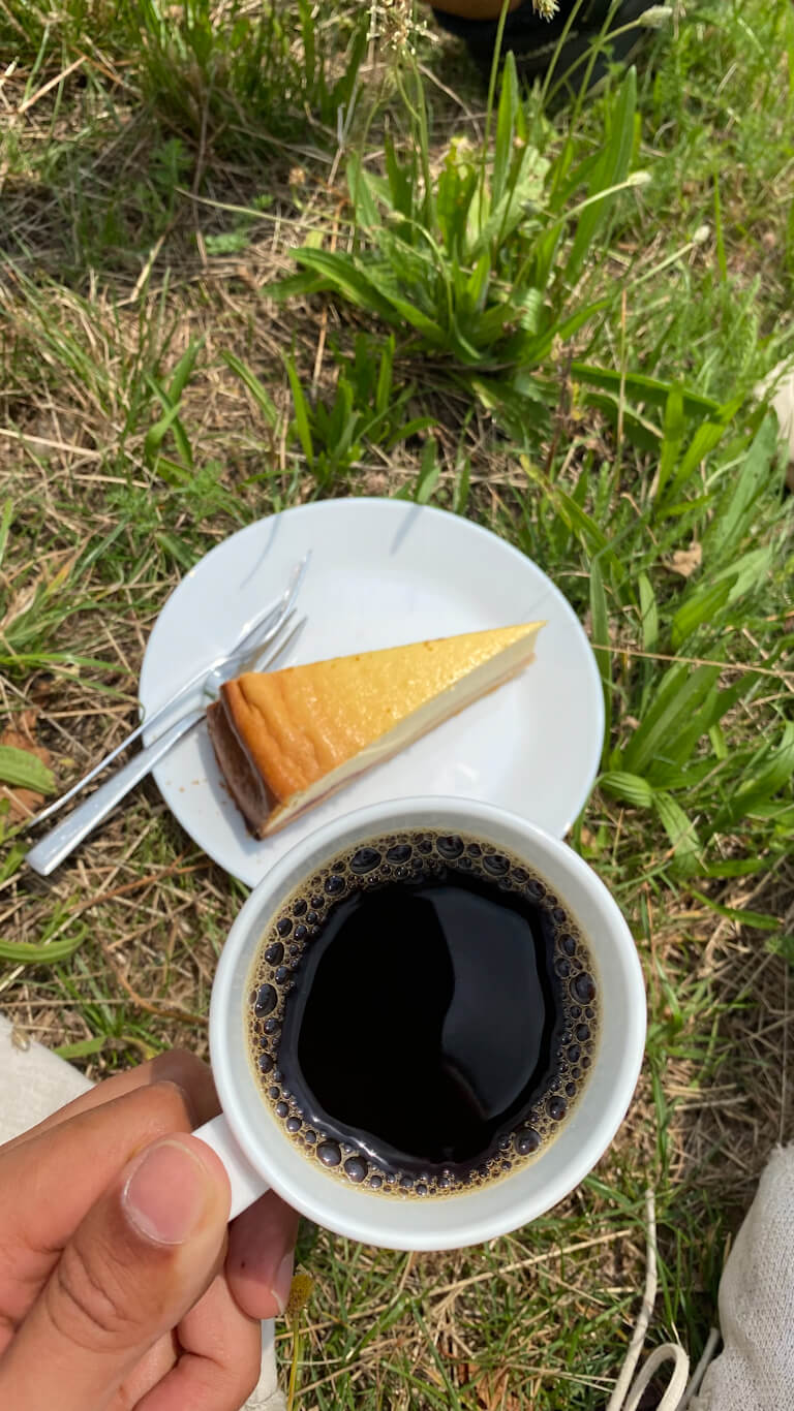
<question>the white coffee cup broader than 20 cm
(yes/no)</question>
<answer>No</answer>
<question>How long is it, the white saucer? Roughly is fine.</question>
<answer>16 cm</answer>
<question>Between the white saucer and the white coffee cup, which is at greater depth?</question>
<answer>The white saucer</answer>
<question>What distance separates the metal fork at column 153, row 752 from the camera? Roughly is fine.</question>
<answer>39 cm</answer>
<question>Based on this photo, what's the distance between the white coffee cup at column 489, row 1201 and the white saucer at column 365, row 614? Roughly is fine.</question>
<answer>21 cm</answer>
